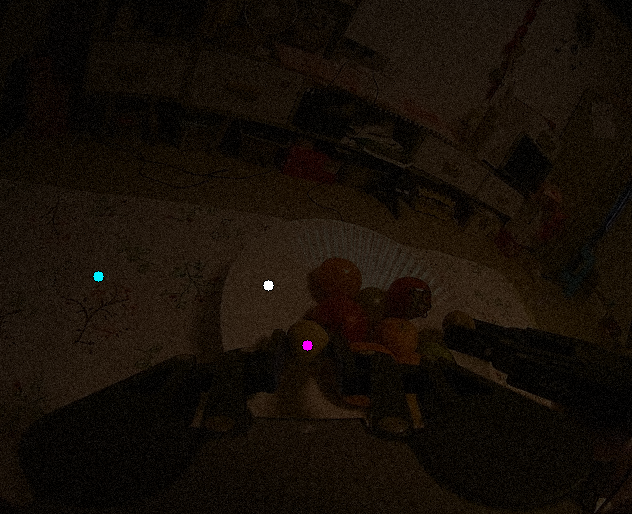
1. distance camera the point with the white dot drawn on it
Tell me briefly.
0.196 metres from the camera.
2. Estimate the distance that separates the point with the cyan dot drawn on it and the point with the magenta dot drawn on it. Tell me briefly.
Around 0.153 metres, point to point.
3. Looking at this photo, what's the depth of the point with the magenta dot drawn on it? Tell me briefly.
About 0.141 metres.
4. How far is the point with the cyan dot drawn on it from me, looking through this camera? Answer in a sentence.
The camera is 0.170 metres from the point with the cyan dot drawn on it.
